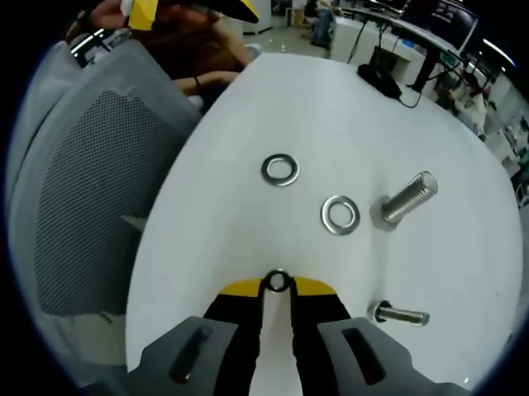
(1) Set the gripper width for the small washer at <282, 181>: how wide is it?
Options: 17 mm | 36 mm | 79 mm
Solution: 36 mm
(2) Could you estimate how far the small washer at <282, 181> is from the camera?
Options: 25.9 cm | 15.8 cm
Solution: 15.8 cm
